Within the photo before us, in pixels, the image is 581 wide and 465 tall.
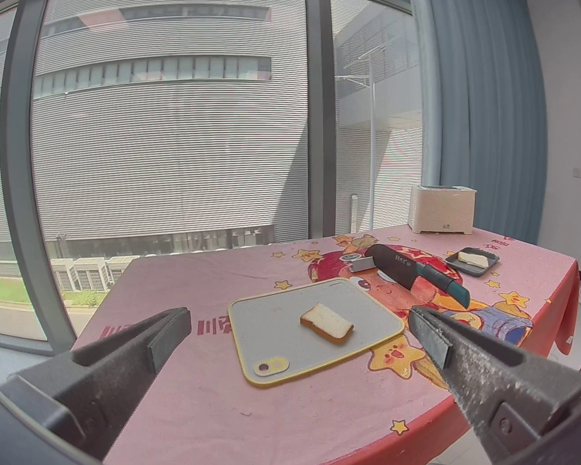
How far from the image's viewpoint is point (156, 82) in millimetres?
771

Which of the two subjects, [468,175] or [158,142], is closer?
[158,142]

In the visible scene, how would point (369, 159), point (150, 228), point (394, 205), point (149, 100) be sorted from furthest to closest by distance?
1. point (394, 205)
2. point (369, 159)
3. point (150, 228)
4. point (149, 100)

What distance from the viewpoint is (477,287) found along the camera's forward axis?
42.3 centimetres

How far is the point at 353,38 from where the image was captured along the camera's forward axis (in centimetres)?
89.0

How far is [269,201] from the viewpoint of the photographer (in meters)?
1.082

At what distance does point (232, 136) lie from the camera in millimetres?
941

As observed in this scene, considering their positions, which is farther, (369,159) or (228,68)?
(369,159)

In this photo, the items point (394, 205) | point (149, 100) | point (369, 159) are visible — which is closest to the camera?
point (149, 100)

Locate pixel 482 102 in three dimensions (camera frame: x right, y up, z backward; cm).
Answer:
(118.1, 75.2, -104.2)

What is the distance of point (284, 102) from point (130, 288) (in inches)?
36.38

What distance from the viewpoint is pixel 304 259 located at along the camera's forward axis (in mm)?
624

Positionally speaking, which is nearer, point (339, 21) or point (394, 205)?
point (339, 21)

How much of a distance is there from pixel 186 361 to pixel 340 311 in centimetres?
25.7

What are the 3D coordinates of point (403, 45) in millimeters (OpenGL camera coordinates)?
(631, 1008, -961)

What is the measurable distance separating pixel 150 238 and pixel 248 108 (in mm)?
730

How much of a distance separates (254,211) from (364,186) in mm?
563

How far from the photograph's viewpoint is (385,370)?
278mm

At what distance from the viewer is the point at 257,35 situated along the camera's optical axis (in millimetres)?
816

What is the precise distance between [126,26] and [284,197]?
1.085 meters

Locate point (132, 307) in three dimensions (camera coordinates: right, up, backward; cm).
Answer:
(-30.1, -15.2, -39.6)

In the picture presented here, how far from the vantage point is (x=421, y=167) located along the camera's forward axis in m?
1.209
